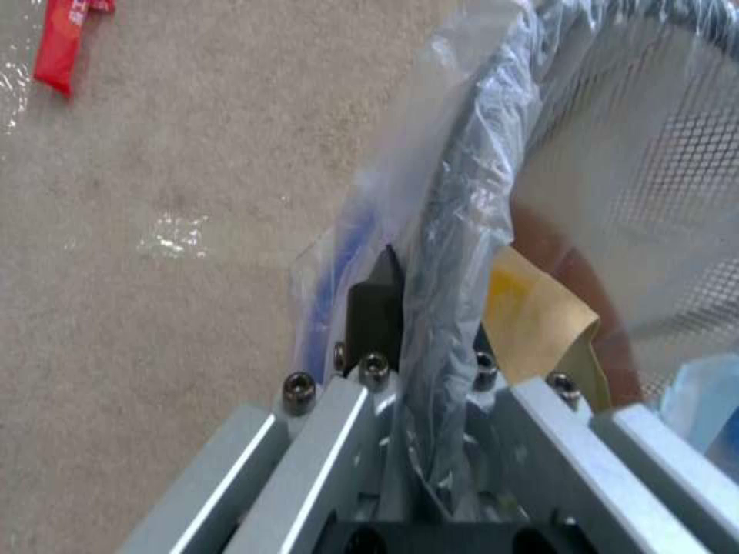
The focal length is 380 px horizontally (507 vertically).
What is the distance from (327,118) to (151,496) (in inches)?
16.24

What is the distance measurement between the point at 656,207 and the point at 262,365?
379 millimetres

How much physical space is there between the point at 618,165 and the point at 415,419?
0.14 meters

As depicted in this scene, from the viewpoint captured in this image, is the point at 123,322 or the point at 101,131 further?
the point at 101,131

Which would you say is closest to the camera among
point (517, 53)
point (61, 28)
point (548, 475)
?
point (548, 475)

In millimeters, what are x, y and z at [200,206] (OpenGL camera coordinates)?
(-208, 63, -457)

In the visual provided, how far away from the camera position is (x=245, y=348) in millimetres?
432

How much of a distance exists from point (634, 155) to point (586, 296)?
68 millimetres

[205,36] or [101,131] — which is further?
[205,36]

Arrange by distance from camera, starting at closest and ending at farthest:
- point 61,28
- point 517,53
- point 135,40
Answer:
point 517,53 → point 61,28 → point 135,40

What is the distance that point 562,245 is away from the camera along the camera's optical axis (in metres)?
0.20

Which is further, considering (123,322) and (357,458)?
(123,322)

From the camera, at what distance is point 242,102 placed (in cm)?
51.4

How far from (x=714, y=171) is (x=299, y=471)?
0.18m

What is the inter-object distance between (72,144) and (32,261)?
11.1 centimetres

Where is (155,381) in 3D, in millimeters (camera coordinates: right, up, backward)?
(-228, -84, -395)

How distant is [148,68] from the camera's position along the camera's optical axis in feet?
1.59

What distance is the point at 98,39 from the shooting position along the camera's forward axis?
0.47 metres

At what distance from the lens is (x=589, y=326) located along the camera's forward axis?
14.1cm

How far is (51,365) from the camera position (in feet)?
1.22

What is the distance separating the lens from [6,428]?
1.145ft

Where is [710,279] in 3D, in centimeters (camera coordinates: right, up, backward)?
(15.8, -0.2, -17.6)

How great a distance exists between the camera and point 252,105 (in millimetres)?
517
